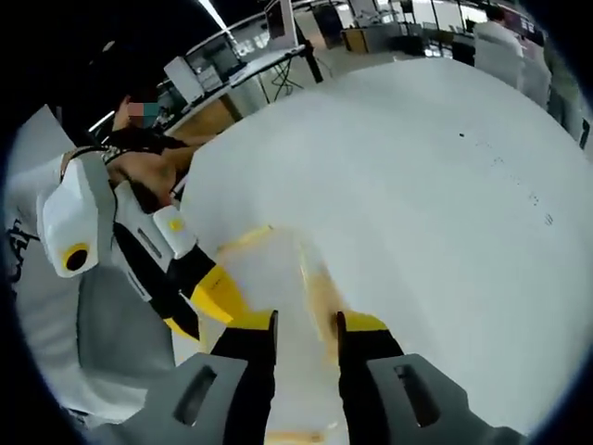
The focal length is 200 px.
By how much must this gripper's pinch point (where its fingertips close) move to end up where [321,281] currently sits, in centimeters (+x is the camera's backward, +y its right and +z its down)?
(-7.7, 0.8, 0.4)

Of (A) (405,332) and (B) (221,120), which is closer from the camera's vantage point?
(A) (405,332)

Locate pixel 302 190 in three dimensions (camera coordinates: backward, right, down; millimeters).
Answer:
(-285, -2, -52)

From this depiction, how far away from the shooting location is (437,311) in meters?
0.14

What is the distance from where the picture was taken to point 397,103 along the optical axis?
0.34m

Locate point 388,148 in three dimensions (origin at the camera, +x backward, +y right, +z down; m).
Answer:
(-0.271, 0.133, -0.120)

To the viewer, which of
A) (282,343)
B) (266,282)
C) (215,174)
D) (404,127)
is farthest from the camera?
(215,174)

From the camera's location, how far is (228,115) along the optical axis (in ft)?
5.36

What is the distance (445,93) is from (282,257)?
54.3 centimetres

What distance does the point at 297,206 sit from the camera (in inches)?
10.69

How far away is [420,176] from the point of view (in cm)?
22.5

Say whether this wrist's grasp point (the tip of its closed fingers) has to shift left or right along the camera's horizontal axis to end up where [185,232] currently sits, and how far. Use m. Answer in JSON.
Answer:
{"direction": "left", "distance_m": 0.082}

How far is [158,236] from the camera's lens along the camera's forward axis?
0.301ft

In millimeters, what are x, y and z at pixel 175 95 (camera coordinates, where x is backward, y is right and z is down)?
(-2832, -2749, -2807)

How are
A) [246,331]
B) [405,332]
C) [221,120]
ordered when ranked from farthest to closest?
[221,120]
[405,332]
[246,331]

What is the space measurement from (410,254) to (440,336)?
0.09m

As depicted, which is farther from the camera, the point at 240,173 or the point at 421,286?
the point at 240,173

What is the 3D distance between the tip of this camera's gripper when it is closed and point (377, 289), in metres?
0.08

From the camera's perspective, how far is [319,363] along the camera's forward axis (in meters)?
0.16

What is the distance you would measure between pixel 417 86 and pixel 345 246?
0.49 m

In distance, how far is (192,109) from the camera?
144.2 centimetres

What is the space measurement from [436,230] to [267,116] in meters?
0.53

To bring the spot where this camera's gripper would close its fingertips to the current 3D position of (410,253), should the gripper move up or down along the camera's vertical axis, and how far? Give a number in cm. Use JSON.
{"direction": "up", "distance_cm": 2.6}

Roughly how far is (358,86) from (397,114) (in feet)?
0.70

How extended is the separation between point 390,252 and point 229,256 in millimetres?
216

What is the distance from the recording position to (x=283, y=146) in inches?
14.56

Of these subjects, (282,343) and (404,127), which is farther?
(404,127)
